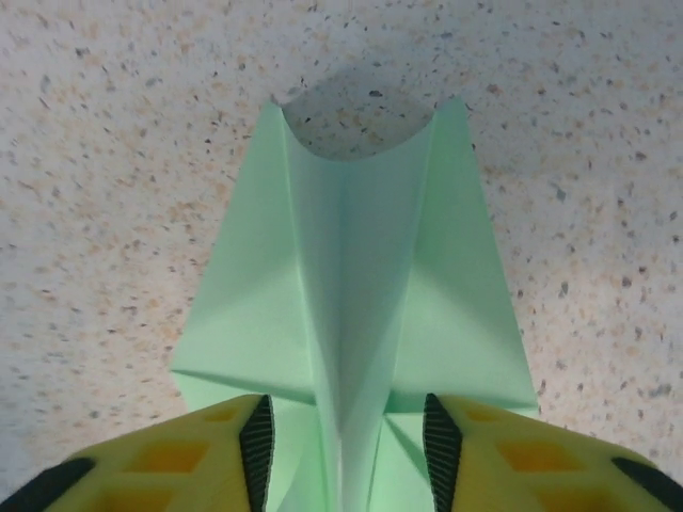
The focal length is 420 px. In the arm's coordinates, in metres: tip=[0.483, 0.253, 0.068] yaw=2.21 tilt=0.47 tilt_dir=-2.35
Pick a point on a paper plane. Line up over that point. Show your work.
Paper plane: at (352, 288)
Going straight down, the gripper lands at: (359, 363)
Offset right in the picture: about -0.002 m
Offset up in the picture: about 0.025 m
Picture right, in the arm's axes = (cos(yaw), sin(yaw)) = (cos(2.21), sin(2.21)) = (-0.597, 0.803)
Picture up, in the arm's axes = (-sin(yaw), cos(yaw)) = (-0.803, -0.597)
Move = offset right * picture right + offset up * picture up = -0.002 * (-0.597, 0.803) + 0.025 * (-0.803, -0.597) = (-0.019, -0.017) m
Target = tip + move = (0.483, 0.253) + (-0.019, -0.017) = (0.464, 0.236) m
Distance to move = sqrt((-0.019)^2 + (-0.017)^2) = 0.025 m
Lined up already (within 0.02 m)? 0.025 >= 0.02, so no
